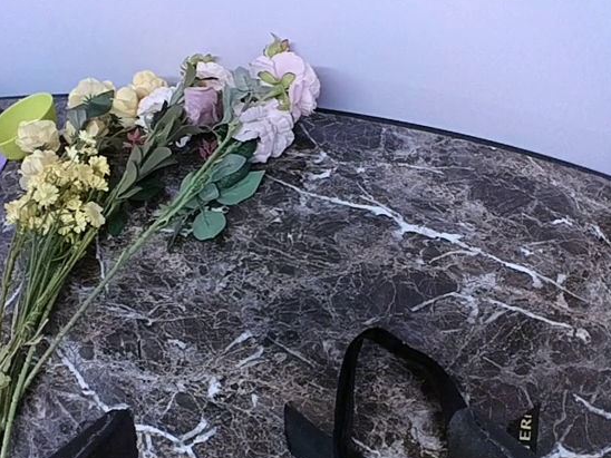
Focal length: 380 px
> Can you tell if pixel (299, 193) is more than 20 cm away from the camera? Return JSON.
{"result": true}
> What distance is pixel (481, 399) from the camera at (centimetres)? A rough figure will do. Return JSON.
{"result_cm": 24}
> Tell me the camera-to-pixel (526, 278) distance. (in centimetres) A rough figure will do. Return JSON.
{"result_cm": 30}
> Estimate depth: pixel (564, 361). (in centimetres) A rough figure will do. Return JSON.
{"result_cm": 25}
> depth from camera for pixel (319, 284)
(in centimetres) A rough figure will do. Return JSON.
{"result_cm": 30}
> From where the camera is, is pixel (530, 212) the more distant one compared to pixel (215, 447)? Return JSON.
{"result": true}
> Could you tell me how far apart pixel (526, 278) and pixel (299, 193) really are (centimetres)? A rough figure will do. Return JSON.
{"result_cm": 22}
